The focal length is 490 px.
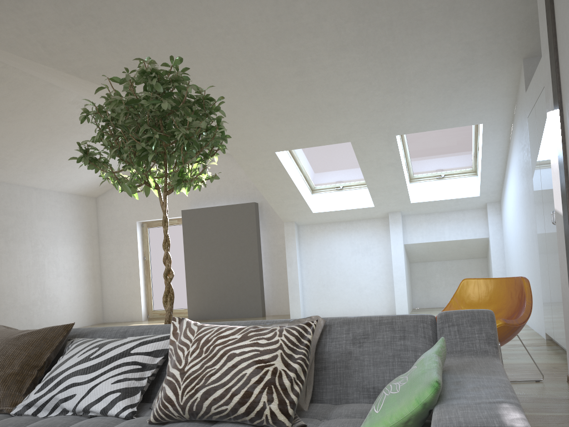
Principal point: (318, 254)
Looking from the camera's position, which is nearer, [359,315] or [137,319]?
[359,315]

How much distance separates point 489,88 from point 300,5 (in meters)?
2.29

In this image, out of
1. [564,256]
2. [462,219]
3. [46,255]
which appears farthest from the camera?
[46,255]

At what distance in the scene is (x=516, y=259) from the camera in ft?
21.5

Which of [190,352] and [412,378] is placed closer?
[412,378]

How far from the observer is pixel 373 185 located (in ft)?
24.4

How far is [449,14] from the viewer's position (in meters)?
4.54

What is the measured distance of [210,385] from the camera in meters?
1.54

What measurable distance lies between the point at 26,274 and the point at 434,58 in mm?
7992

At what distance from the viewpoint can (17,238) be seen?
29.1 ft

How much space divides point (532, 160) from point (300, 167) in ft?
12.1

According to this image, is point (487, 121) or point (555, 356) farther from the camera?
point (487, 121)

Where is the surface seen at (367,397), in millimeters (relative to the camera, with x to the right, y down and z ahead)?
(169, 502, 1728)

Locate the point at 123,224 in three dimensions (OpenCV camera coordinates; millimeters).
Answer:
(-4267, -644, 10761)

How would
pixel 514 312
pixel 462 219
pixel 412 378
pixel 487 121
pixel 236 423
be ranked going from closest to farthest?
pixel 412 378
pixel 236 423
pixel 514 312
pixel 487 121
pixel 462 219

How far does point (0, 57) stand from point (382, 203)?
214 inches

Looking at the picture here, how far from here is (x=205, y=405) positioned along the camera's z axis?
5.02ft

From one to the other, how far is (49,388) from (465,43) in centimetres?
466

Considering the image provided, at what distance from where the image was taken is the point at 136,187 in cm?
249

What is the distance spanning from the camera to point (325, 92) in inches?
219

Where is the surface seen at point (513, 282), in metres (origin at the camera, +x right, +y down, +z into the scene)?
(1.40, 0.20, 3.55)

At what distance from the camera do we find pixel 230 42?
493cm

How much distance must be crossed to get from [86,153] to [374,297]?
21.3 feet
